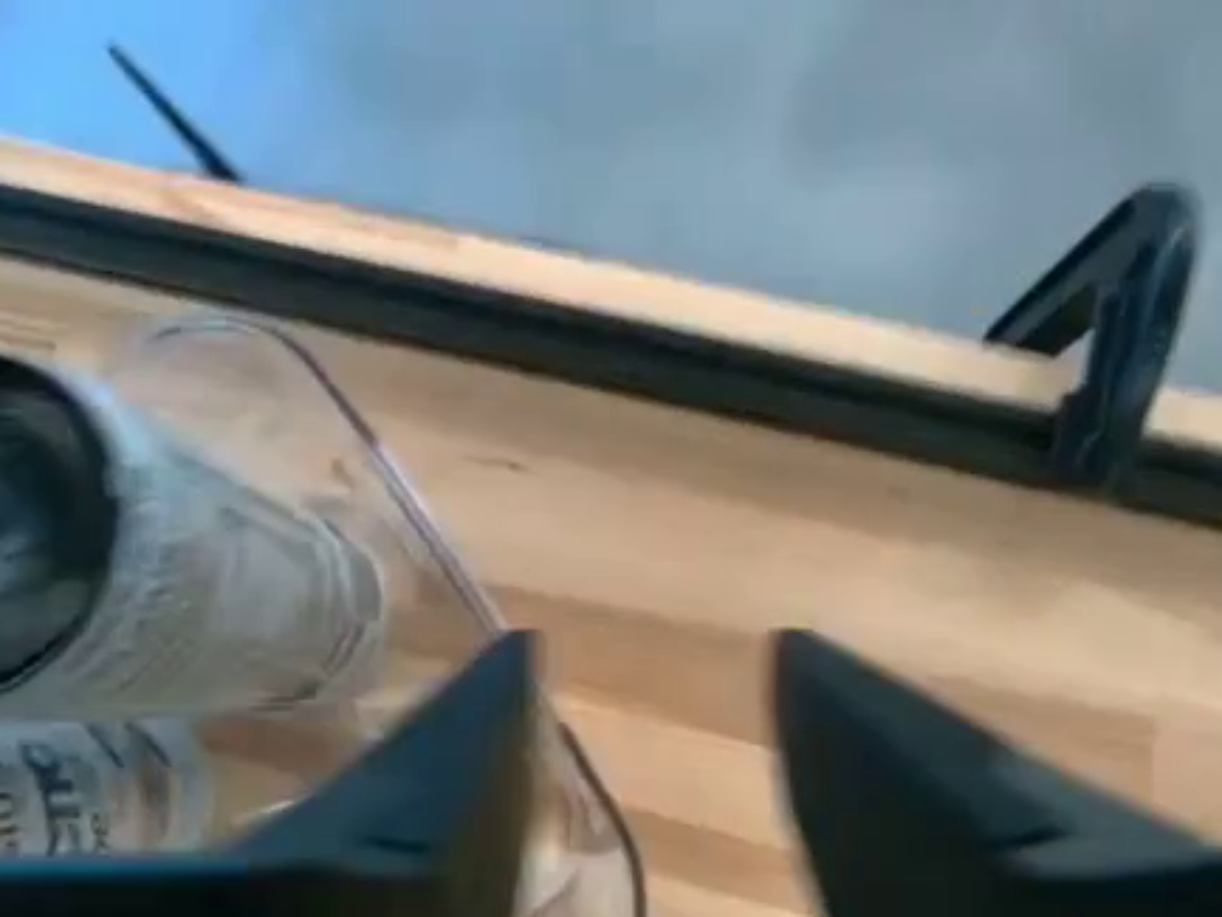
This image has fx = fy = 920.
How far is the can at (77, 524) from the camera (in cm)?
13.8
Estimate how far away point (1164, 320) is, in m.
0.25
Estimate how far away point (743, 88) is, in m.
1.28
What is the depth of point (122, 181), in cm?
31.0
